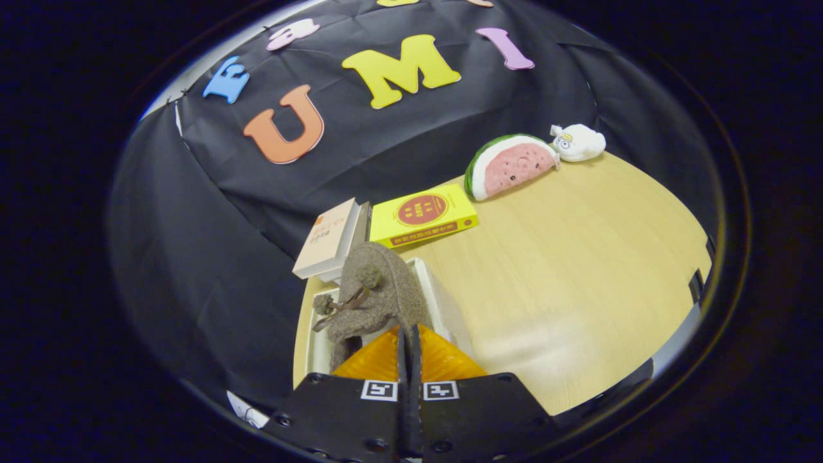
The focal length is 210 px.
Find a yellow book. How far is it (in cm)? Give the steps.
Location: (424, 215)
Opposite edges: (370, 228), (470, 203)
Apparent span = √((470 - 370)² + (228 - 203)²) = 103 px
True span ≈ 26.7 cm
Depth = focal length · true span / apparent span = 210 · 26.7 / 103 = 54.4 cm
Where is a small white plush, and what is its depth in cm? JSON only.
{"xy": [578, 141], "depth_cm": 42.4}
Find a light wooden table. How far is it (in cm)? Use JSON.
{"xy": [578, 270], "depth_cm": 28.6}
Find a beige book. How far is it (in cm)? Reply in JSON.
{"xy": [328, 241], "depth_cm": 50.8}
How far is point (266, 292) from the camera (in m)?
0.723
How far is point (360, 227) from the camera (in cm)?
56.5
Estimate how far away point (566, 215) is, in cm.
39.3
